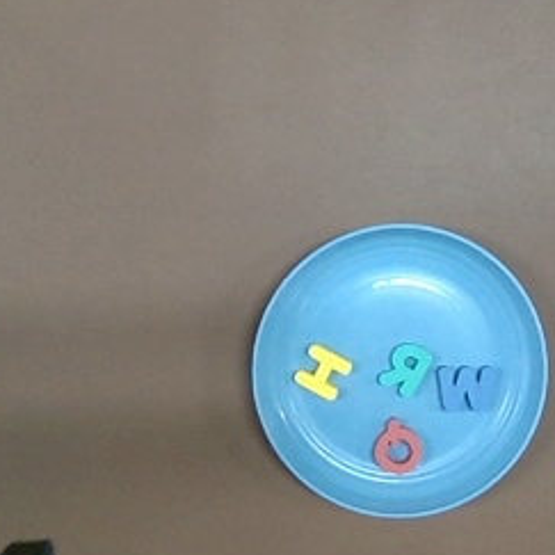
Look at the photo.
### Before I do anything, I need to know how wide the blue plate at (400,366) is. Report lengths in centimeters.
Probably around 19.8 centimeters.

